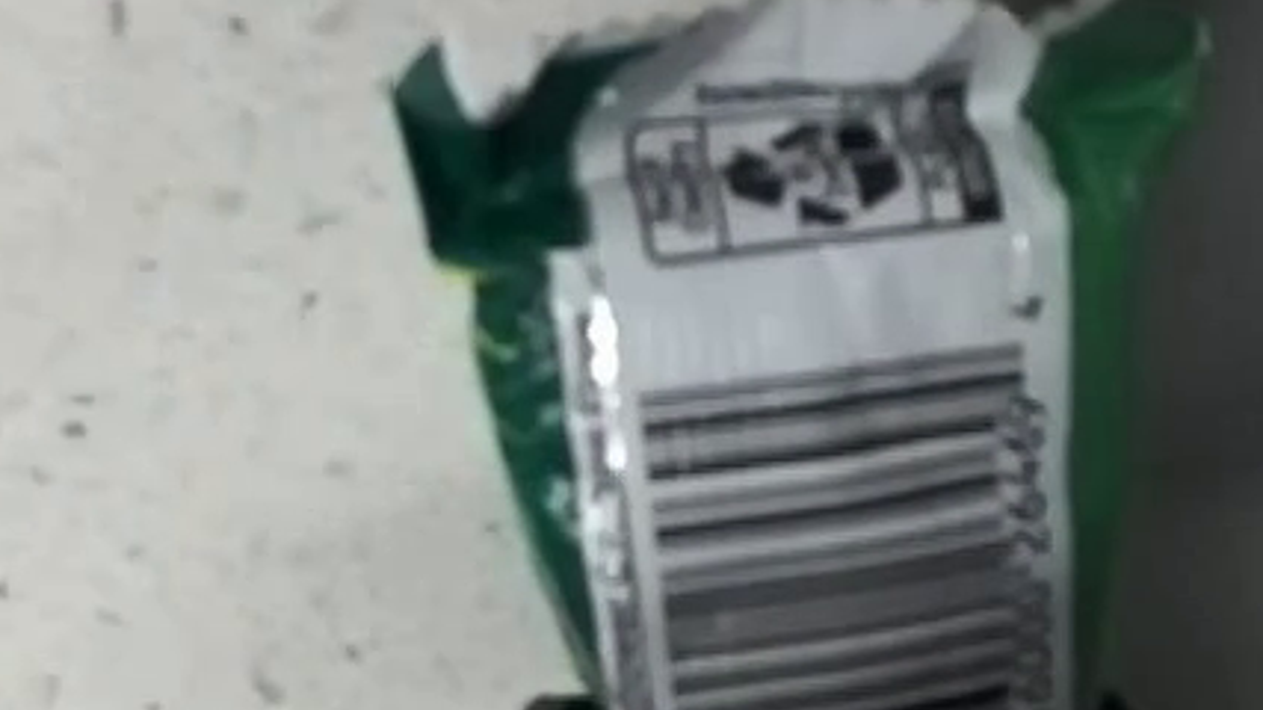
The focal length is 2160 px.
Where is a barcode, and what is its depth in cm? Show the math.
Location: (844, 483)
Endpoints: (664, 609), (1047, 571)
Size in the image = sqrt((1047 - 664)^2 + (609 - 571)^2) = 385 px
Real size ≈ 2.6 cm
Distance = focal length * real size / size in the image = 2160 * 2.6 / 385 = 14.6 cm
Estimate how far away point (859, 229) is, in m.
0.137
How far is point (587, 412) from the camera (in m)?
0.141
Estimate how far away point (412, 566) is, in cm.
22.9
